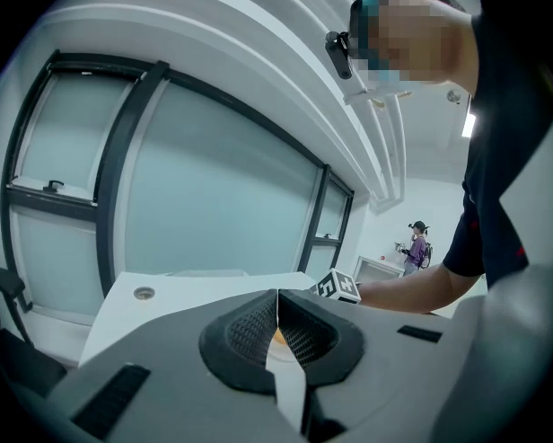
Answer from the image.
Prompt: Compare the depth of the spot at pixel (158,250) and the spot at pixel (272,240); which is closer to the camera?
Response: Of the spot at pixel (158,250) and the spot at pixel (272,240), nearest the camera position is the spot at pixel (158,250).

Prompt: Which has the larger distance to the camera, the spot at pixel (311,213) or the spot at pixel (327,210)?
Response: Seen from the camera, of the spot at pixel (311,213) and the spot at pixel (327,210) the further one is the spot at pixel (327,210).

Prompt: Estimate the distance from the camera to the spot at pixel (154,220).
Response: Judging by eye, the spot at pixel (154,220) is 0.66m from the camera.

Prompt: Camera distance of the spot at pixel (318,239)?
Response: Looking through the camera, the spot at pixel (318,239) is about 1.67m away.

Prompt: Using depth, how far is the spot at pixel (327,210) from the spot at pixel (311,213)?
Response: The spot at pixel (311,213) lies at a distance from the spot at pixel (327,210) of about 0.40m.

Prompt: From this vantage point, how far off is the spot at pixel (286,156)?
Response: The spot at pixel (286,156) sits 1.18m from the camera.

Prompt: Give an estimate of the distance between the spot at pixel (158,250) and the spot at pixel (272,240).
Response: The distance separating the spot at pixel (158,250) and the spot at pixel (272,240) is roughly 0.92m.

